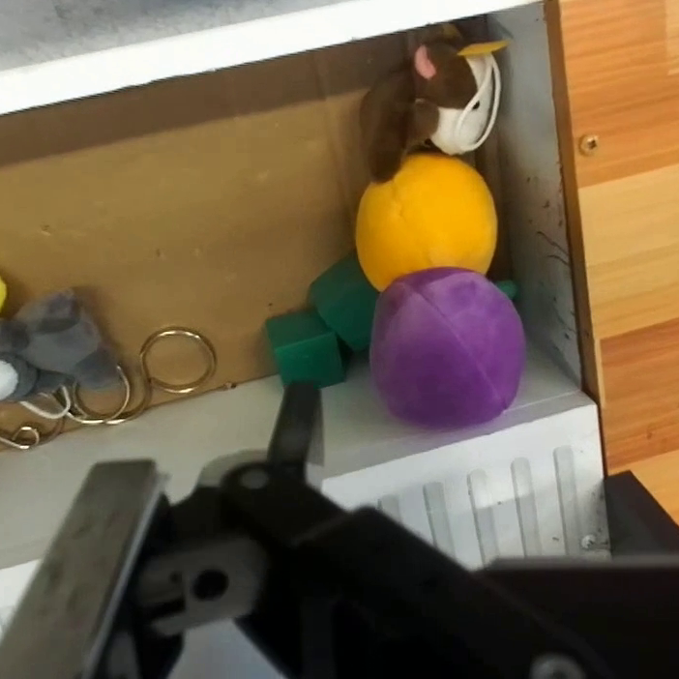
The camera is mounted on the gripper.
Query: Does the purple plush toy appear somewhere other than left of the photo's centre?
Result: yes
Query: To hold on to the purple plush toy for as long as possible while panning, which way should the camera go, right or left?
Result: right
